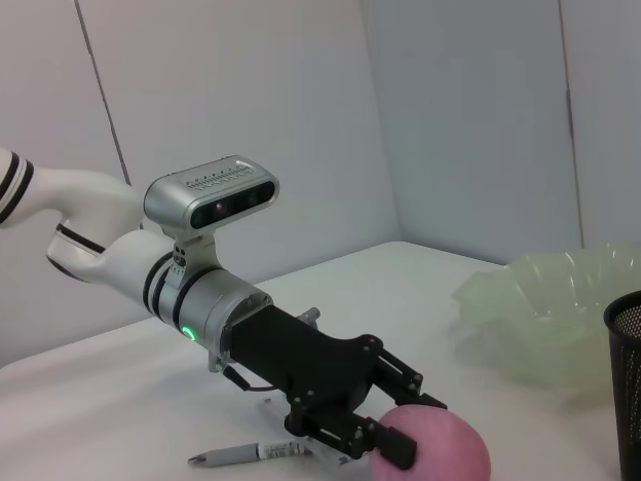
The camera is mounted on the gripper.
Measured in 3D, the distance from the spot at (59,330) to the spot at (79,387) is one hundred eighty-eight millimetres.
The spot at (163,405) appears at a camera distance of five hundred eighty-eight millimetres.
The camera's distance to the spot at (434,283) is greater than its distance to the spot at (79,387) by one hundred seven millimetres.
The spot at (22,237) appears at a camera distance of seven hundred ninety-six millimetres.
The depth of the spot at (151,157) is eight hundred forty-four millimetres.
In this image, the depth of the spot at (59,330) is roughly eight hundred twenty-nine millimetres.
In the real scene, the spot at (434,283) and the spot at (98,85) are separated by four hundred ninety-five millimetres, point to point.
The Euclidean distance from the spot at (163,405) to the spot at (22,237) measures three hundred forty-eight millimetres.
